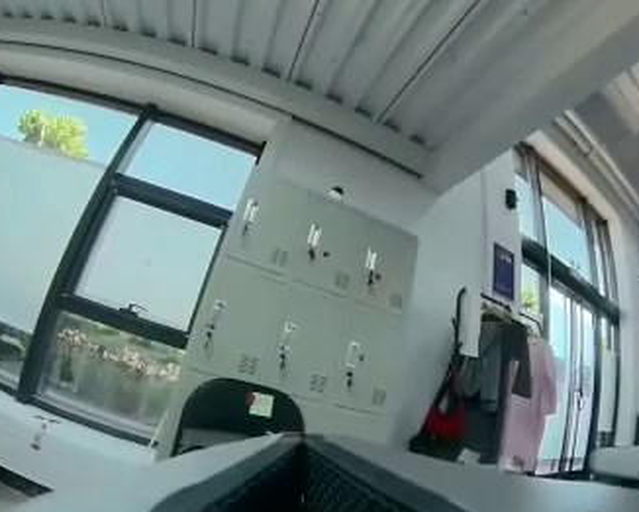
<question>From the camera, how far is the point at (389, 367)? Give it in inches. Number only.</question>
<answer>48.0</answer>
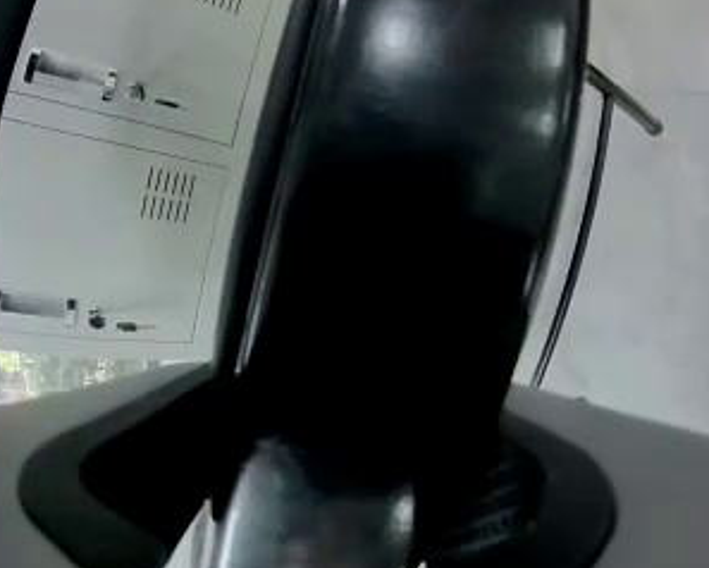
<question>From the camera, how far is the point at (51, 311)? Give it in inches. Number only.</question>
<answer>14.4</answer>
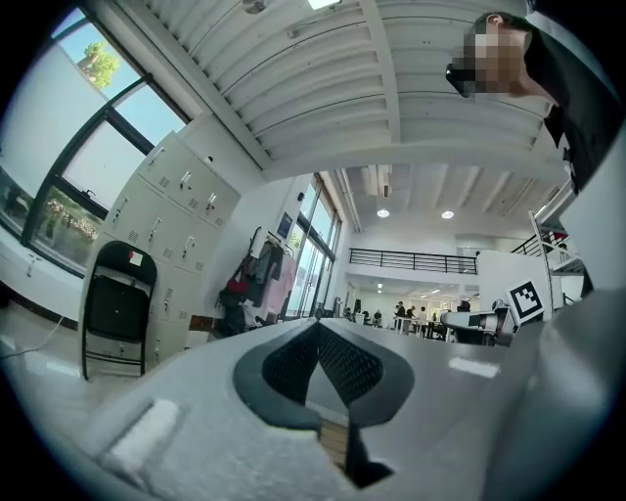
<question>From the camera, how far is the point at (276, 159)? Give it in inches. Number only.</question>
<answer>83.2</answer>
